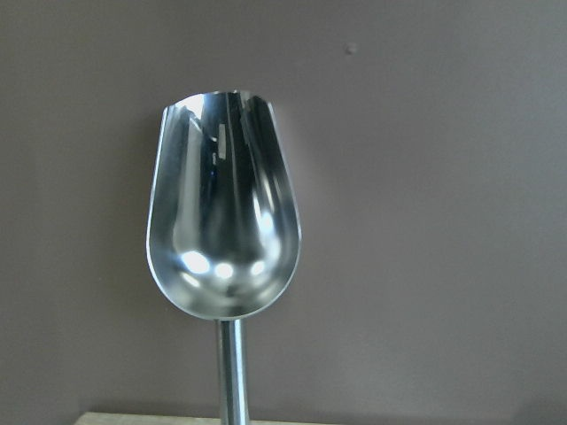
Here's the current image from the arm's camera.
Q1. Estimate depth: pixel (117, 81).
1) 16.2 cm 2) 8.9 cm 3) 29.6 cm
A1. 3

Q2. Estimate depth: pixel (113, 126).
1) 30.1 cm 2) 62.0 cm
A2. 1

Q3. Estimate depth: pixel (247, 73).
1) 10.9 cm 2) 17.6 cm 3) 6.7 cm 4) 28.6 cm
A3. 4

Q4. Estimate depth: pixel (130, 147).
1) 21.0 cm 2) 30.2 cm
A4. 2

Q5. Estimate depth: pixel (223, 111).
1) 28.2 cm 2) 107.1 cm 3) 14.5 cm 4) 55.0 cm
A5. 1

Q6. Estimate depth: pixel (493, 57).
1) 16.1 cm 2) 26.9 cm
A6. 2

